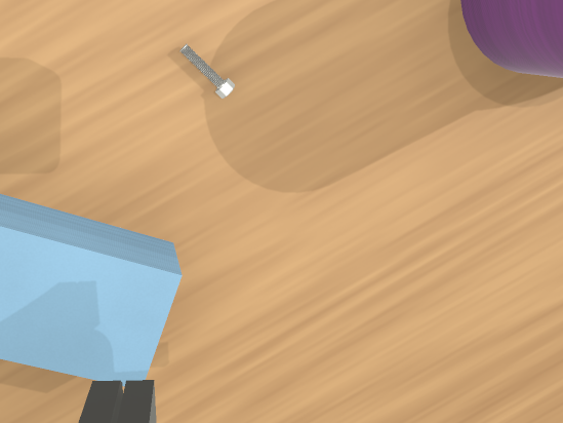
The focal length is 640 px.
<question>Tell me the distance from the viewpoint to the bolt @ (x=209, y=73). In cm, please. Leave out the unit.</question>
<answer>23.6</answer>
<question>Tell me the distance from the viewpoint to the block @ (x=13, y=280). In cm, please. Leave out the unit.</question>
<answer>20.8</answer>
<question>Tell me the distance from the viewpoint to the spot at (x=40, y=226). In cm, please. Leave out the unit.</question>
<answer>21.6</answer>
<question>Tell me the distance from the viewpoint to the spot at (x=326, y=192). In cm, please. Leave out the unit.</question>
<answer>26.6</answer>
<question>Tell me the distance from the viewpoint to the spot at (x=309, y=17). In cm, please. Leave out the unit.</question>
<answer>24.5</answer>
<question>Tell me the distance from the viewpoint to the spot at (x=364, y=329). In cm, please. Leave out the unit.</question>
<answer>28.9</answer>
